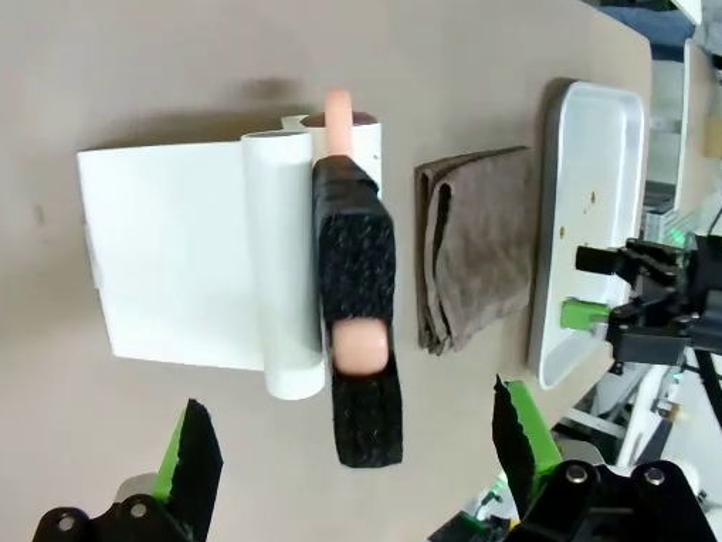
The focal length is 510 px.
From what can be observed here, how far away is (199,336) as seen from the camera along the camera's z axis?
0.737 feet

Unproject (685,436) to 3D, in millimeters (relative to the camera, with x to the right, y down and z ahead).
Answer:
(2452, 1237, 3192)

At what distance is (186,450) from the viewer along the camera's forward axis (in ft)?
0.38

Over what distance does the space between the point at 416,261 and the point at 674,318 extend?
0.662 ft

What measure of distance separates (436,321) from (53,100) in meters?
0.32

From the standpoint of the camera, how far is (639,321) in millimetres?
328

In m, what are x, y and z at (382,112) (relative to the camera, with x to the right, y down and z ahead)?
(0.014, -0.106, 0.332)

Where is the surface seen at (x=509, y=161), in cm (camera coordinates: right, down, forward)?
(13.4, -9.9, 44.1)

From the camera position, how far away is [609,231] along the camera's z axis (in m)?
0.72

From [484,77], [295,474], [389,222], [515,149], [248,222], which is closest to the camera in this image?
[389,222]

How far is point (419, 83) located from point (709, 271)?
0.25m

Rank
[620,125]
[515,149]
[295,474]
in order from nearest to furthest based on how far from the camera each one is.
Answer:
1. [295,474]
2. [515,149]
3. [620,125]

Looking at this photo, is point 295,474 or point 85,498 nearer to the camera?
point 85,498

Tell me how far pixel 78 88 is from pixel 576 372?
773mm

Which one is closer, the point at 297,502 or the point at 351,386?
the point at 351,386

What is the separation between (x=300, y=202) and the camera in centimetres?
18.2

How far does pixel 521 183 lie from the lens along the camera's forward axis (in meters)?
0.47

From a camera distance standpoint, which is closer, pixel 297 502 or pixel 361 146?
pixel 361 146

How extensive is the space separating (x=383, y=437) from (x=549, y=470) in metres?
0.06

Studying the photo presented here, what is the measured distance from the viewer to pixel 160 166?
0.20 meters

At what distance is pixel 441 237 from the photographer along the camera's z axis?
392 mm

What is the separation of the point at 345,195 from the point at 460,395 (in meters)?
0.40

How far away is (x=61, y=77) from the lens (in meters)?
0.19
